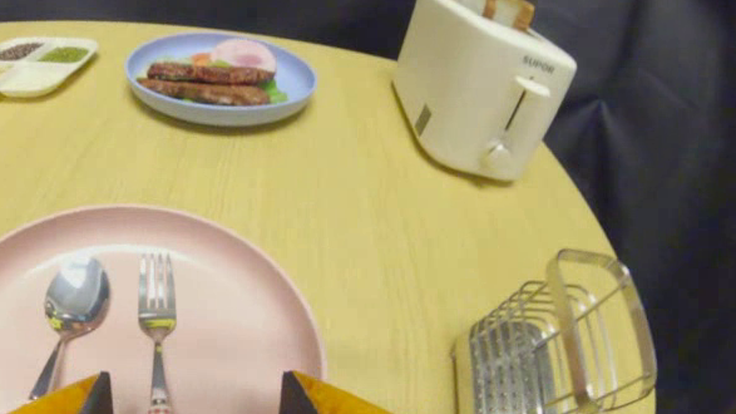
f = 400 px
1. I need the actual distance from the spot at pixel <488, 203> to the spot at pixel <467, 21>, not the on-screen one. Reply in plain English.
Going straight from the spot at pixel <488, 203> to the spot at pixel <467, 21> covers 19.5 centimetres.
2. What's the distance from my viewpoint to the spot at pixel <467, 21>? Reply in plain English.
Measured from the camera, the spot at pixel <467, 21> is 32.5 centimetres away.
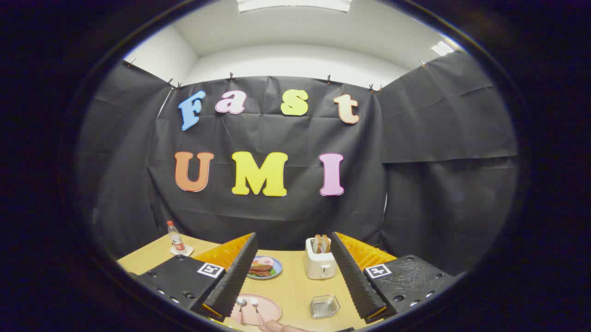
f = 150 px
3. I need the actual distance from the spot at pixel <254, 122> to the spot at pixel <195, 136>, not the on-screen one. Reply in plain English.
Going straight from the spot at pixel <254, 122> to the spot at pixel <195, 136> covers 45.4 centimetres.
4. What's the distance from my viewpoint to the spot at pixel <254, 122>? Reply in plain English.
Measured from the camera, the spot at pixel <254, 122> is 89.3 centimetres away.
